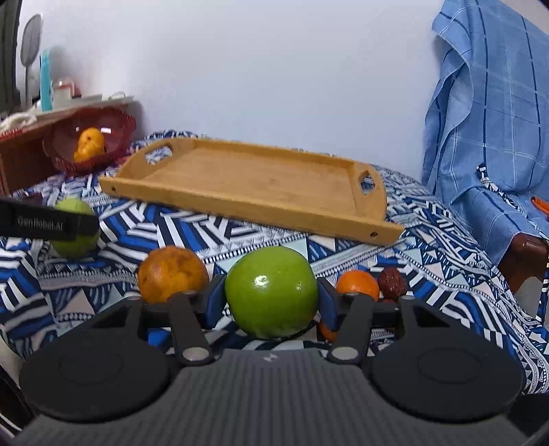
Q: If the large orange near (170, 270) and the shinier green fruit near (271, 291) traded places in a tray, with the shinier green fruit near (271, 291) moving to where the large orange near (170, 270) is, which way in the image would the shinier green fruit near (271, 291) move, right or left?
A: left
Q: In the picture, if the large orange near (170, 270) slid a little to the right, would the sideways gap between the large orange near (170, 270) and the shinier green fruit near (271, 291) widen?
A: no
